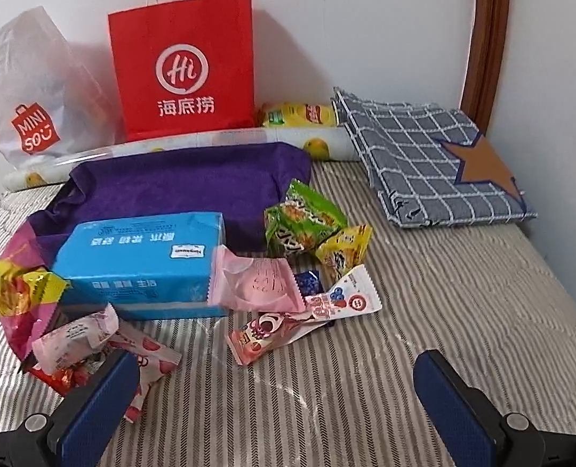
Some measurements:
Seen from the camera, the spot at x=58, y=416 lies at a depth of 6 centimeters.
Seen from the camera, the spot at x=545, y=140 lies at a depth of 43 centimeters.
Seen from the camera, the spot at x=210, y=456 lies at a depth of 17 centimeters.
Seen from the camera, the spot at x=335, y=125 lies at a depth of 57 centimeters.
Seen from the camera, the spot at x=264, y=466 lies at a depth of 17 centimeters.
